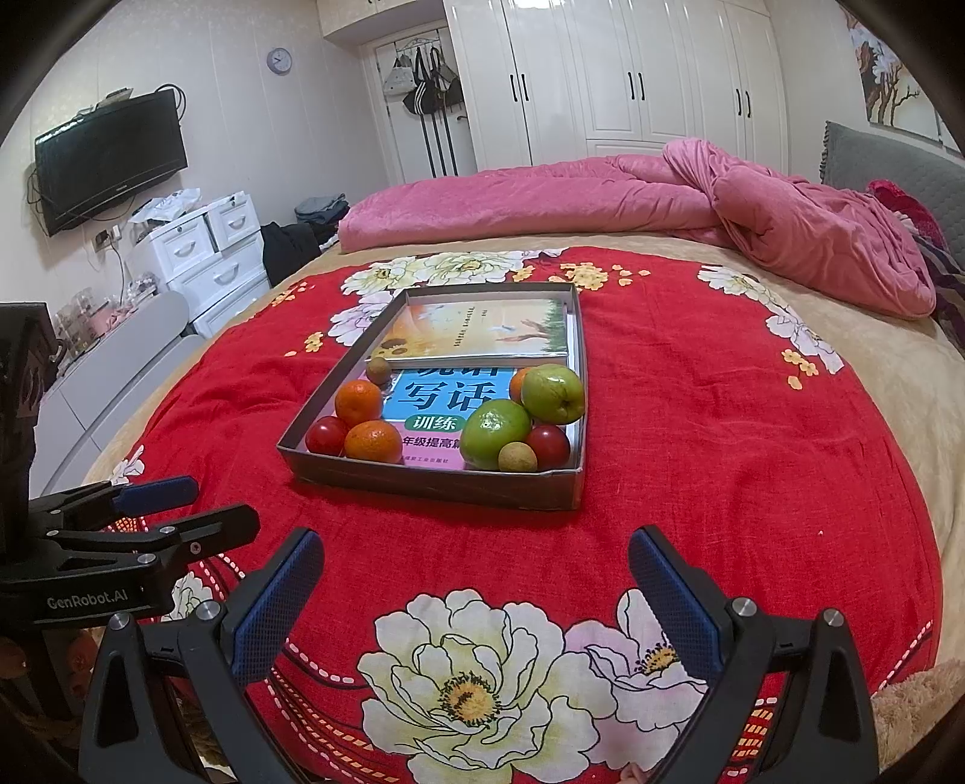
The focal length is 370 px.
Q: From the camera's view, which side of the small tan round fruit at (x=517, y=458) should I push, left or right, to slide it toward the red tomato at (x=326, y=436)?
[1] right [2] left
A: [1] right
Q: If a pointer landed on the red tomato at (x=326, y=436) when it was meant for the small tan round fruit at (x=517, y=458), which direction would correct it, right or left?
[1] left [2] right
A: [2] right
